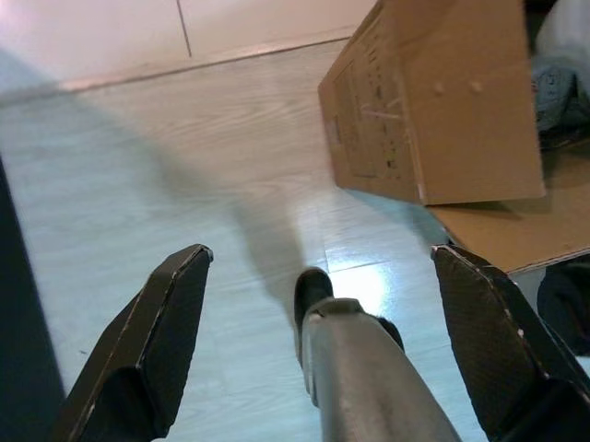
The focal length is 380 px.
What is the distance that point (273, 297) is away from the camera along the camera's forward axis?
636mm

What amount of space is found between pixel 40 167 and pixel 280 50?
0.437 metres

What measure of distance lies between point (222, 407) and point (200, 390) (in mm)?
49

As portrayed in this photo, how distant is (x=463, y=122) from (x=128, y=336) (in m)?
0.276

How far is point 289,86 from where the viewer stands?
620 millimetres

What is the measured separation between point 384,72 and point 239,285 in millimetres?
431

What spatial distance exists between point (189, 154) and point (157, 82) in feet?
0.415

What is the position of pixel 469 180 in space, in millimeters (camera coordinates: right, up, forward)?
(131, 32, 286)

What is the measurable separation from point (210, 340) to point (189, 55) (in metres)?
0.480

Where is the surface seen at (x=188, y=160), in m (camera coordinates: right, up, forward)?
(-0.183, 0.103, 0.621)

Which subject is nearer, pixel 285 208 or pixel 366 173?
pixel 366 173

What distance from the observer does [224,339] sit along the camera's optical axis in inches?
25.47

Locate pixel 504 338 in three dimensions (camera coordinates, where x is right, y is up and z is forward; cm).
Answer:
(4.1, -2.3, 7.5)

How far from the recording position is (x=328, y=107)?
0.566 m

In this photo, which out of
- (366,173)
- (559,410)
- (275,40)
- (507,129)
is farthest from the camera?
(275,40)

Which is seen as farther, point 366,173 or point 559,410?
point 366,173

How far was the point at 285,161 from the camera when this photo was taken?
2.059ft

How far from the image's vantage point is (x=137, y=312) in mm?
76

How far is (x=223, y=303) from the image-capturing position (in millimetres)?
642

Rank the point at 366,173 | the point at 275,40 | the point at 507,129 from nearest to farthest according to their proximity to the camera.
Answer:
the point at 507,129 < the point at 366,173 < the point at 275,40

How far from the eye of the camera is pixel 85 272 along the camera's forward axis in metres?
0.619

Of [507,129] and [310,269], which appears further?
[310,269]

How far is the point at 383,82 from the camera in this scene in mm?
333
